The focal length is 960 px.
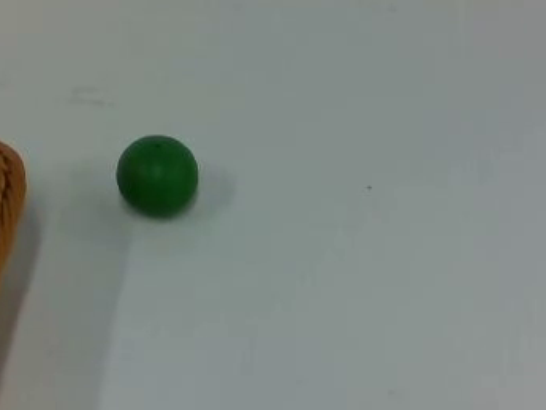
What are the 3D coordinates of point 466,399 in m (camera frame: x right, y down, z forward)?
(0.092, 0.093, 0.459)

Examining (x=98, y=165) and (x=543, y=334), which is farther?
(x=98, y=165)

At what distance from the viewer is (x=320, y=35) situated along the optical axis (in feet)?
2.20

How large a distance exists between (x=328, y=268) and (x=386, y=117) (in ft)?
0.44

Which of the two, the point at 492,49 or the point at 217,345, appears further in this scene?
the point at 492,49

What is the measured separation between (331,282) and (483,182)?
4.75 inches

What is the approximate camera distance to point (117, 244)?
1.715ft

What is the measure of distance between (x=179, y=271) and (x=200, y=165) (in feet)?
0.28

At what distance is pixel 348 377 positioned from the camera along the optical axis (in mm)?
465

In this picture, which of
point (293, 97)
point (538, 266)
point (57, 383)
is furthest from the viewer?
point (293, 97)

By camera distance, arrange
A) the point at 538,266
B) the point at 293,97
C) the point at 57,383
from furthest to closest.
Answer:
the point at 293,97 > the point at 538,266 > the point at 57,383

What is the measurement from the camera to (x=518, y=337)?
48.8 cm

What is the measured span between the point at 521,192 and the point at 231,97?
0.19m

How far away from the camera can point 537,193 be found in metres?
0.56

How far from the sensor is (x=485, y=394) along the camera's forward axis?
0.46m

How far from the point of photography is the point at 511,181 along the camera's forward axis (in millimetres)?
572

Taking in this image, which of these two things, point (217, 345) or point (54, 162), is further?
point (54, 162)

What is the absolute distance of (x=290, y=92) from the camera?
0.62m

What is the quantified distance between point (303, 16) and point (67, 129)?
0.634 feet

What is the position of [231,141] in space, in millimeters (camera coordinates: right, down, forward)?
(-25, -38, 589)

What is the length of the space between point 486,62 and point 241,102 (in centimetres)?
16.6

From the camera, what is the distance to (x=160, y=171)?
0.52m

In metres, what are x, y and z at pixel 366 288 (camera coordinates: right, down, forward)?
(0.049, 0.044, 0.507)
